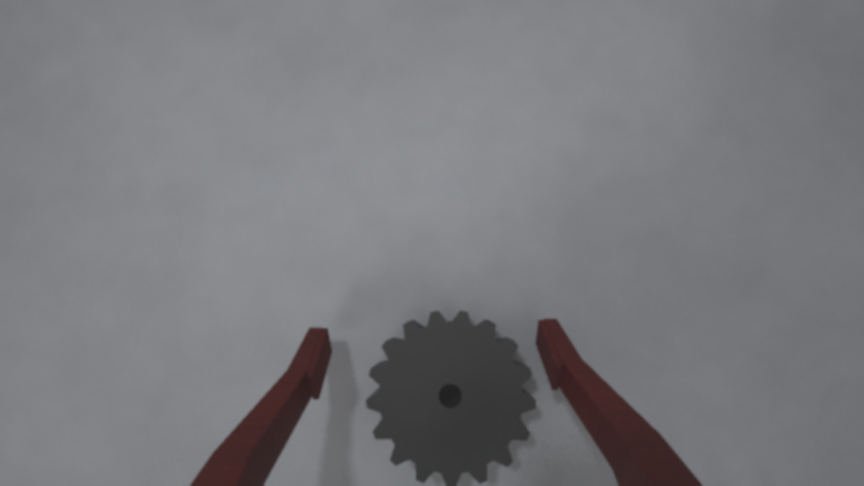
[request] how far away is pixel (618, 26) from the camera in this shot
A rough figure will do.
[reply] Roughly 16 cm.
[request] What distance is the gear from the camera at? A rough figure will do.
[reply] Roughly 12 cm.
[request] Checking alignment with pixel (770, 16): does the arm go left or right?
[reply] Right.
[request] Tell me how far the end effector's fingertips are from pixel (486, 43). A rough figure will do.
[reply] Roughly 12 cm.
[request] How much lateral travel brings the tool tip in line with pixel (618, 26)? A rough figure will do.
[reply] 8 cm right.
[request] Quick check: fingertips to pixel (770, 16), along the approach axis, how far? A rough figure will do.
[reply] Roughly 8 cm.
